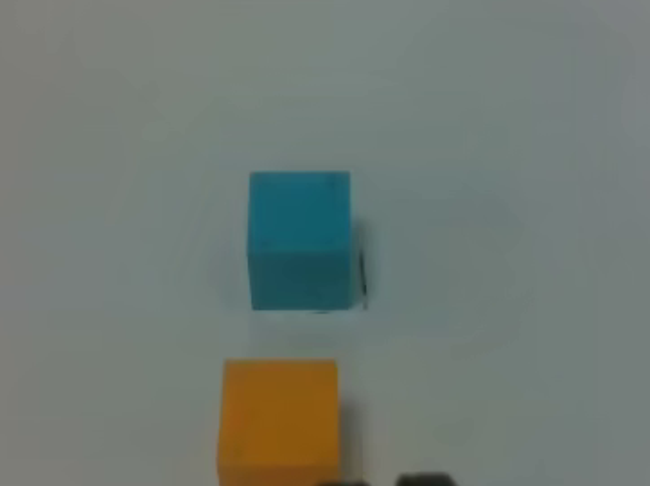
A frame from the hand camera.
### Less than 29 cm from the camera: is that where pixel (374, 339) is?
No

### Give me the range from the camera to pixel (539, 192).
About 48.5 cm.

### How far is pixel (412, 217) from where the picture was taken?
Approximately 47.5 cm.

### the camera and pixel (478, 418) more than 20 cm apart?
Yes

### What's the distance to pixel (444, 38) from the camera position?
About 54.9 cm.

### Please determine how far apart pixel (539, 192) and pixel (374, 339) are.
The distance is about 10.9 cm.

